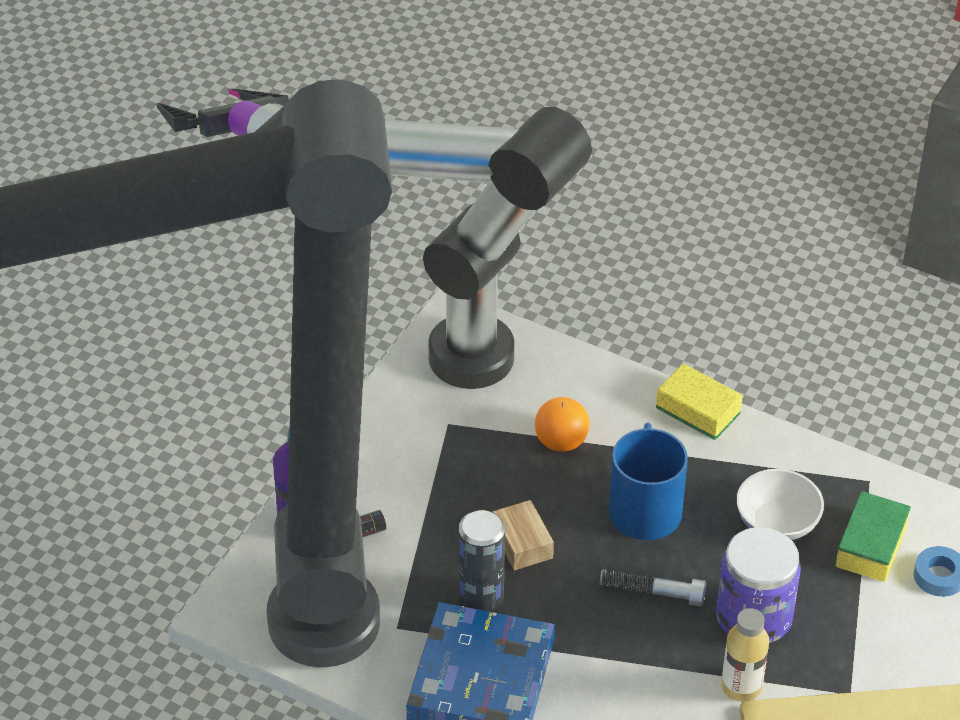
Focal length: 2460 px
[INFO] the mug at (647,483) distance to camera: 2.89 m
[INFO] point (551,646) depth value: 2.84 m
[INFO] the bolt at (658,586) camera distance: 2.89 m
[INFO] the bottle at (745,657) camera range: 2.74 m
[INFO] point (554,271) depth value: 4.19 m
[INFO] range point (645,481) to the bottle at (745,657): 0.34 m
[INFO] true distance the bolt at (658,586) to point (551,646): 0.15 m
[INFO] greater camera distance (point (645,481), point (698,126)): Point (698,126)
